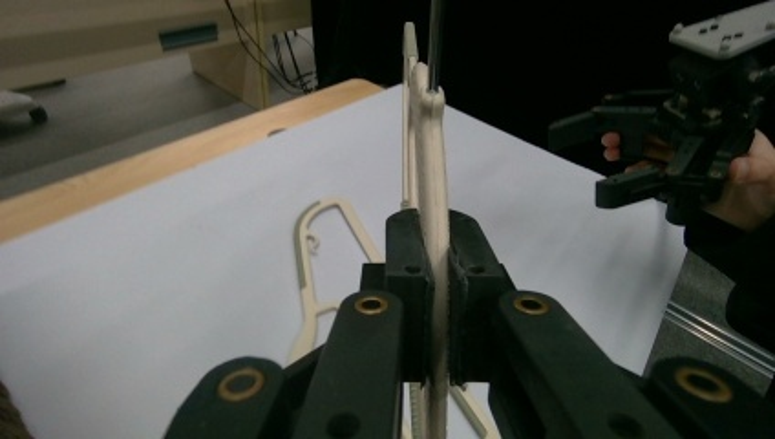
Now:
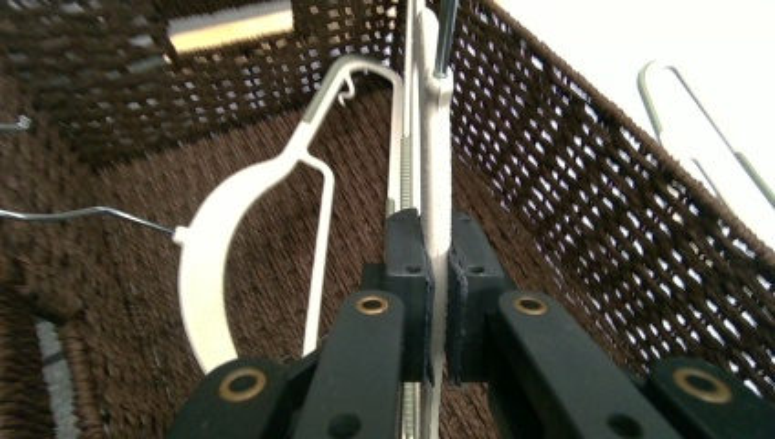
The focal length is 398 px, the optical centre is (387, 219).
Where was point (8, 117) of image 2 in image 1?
out of view
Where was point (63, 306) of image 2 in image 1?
out of view
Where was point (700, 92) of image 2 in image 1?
[363, 225]
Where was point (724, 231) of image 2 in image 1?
out of view
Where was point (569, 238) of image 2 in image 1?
out of view
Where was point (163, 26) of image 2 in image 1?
out of view
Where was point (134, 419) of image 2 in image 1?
out of view
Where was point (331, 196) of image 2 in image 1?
out of view
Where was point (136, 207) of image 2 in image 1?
out of view
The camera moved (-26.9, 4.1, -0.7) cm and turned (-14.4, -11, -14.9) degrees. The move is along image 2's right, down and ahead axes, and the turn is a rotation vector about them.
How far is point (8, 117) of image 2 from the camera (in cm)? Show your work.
Same point in image 1: out of view, so can't triangulate
Depth ~ 18.0 cm
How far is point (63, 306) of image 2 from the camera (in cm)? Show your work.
Same point in image 1: out of view, so can't triangulate
Depth ~ 15.8 cm
